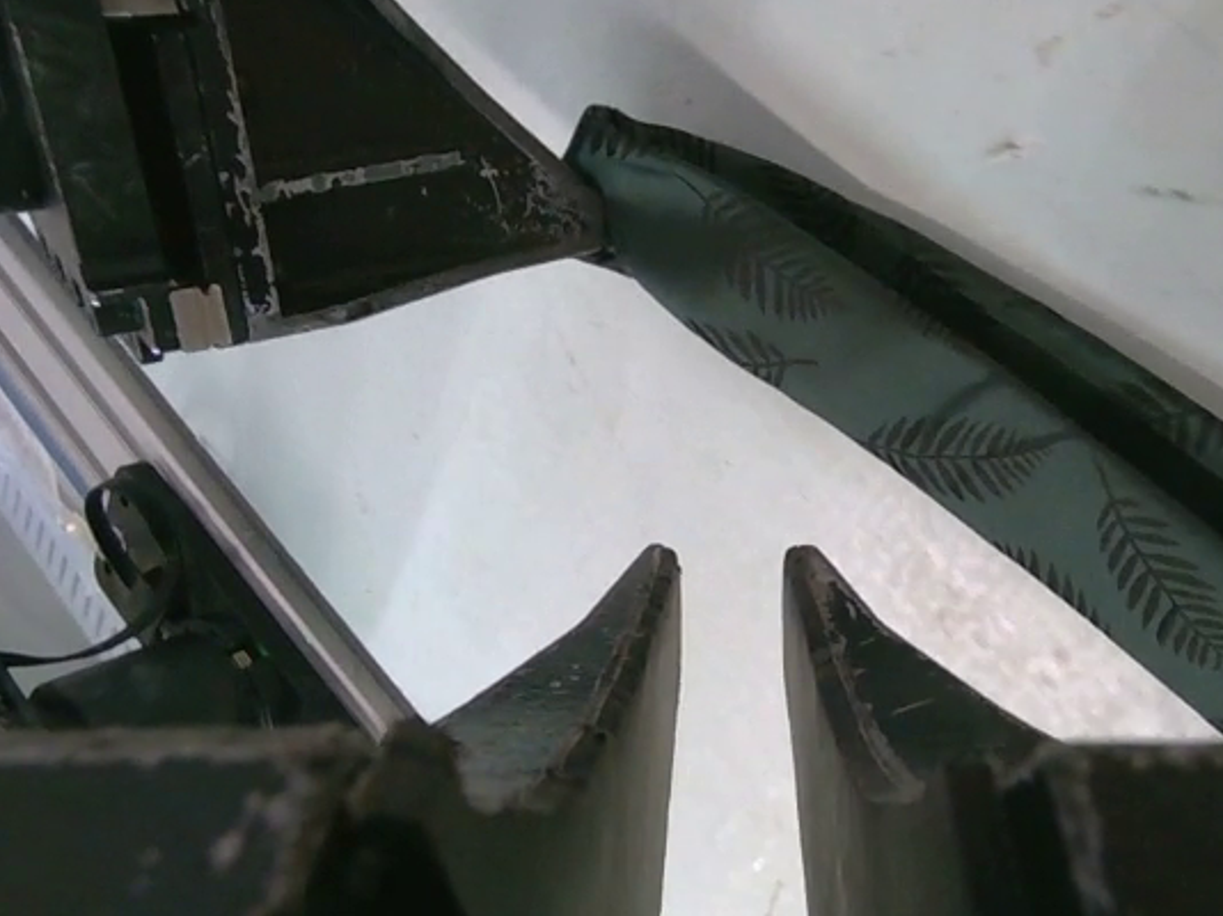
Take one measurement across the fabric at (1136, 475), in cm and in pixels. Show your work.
Actual span ≈ 4.4 cm
Opposite edges: (1060, 594), (1186, 398)
Apparent span = √((1186 - 1060)² + (594 - 398)²) = 233 px
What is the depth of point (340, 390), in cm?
31.3
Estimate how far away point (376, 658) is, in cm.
33.3
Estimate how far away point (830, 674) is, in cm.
9.5
